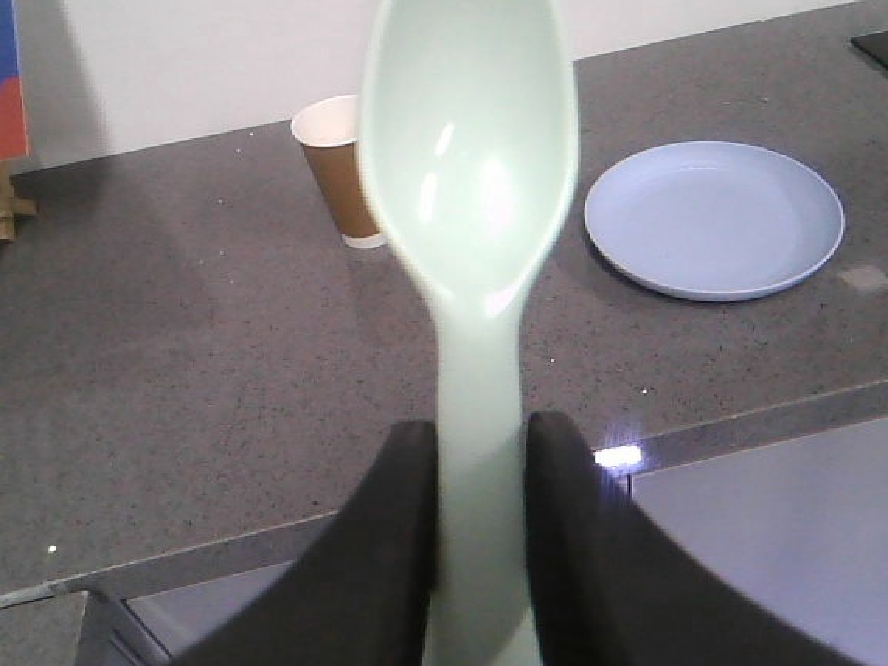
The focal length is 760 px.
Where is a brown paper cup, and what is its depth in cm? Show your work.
Position in the image: (323, 126)
Endpoints: (321, 101), (350, 246)
Apparent span = √((350 - 321)² + (246 - 101)²) = 148 px
True span ≈ 14.1 cm
Depth = focal length × true span / apparent span = 760 × 14.1 / 148 = 72.4 cm
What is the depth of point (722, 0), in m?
0.993
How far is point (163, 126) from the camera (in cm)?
96.0
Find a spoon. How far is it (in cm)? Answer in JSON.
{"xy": [468, 115], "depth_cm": 15.1}
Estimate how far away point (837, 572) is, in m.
0.772
